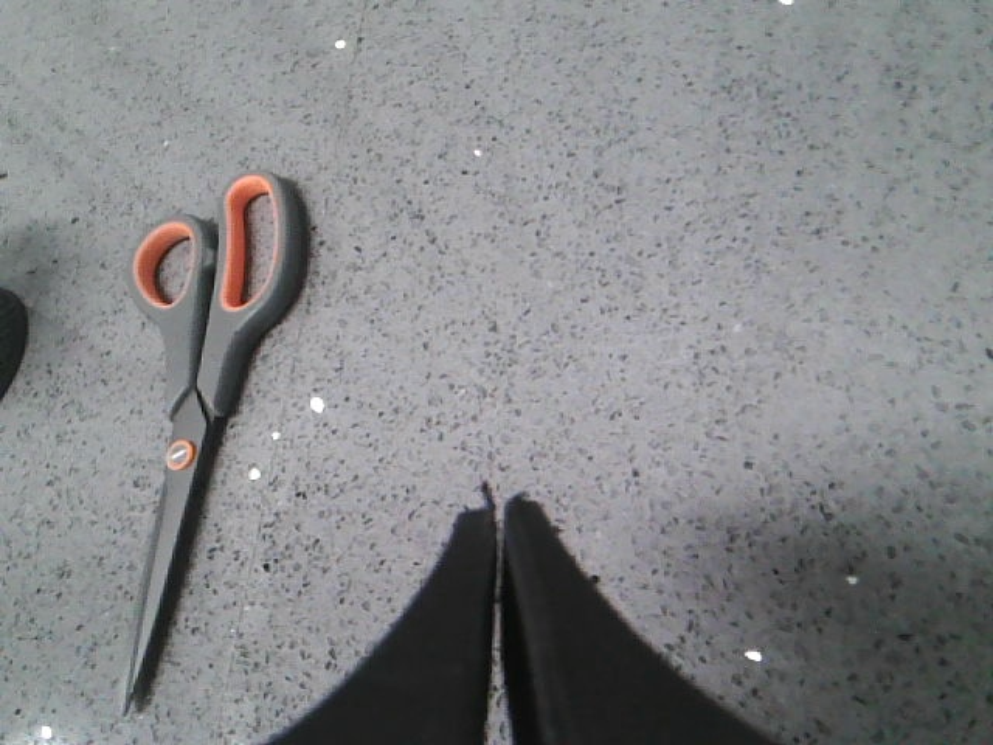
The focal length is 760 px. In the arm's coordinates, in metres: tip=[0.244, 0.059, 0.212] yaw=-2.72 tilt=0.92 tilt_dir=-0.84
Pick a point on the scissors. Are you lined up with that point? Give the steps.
Scissors: pixel (211, 326)
Where the gripper would land if lowered straight down: (651, 645)
Error right in the picture ~ -0.146 m
Error up in the picture ~ 0.121 m
Picture right, in the arm's axes = (cos(yaw), sin(yaw)) = (cos(-2.72), sin(-2.72)) = (-0.912, -0.409)
Picture up, in the arm's axes = (-sin(yaw), cos(yaw)) = (0.409, -0.912)
Move = error right * picture right + error up * picture up = -0.146 * (-0.912, -0.409) + 0.121 * (0.409, -0.912) = (0.183, -0.051) m
Target = tip + move = (0.244, 0.059) + (0.183, -0.051) = (0.427, 0.008) m
Length of the move = sqrt(0.183**2 + (-0.051)**2) = 0.190 m
Lined up (within 0.02 m)? 0.190 >= 0.02, so no
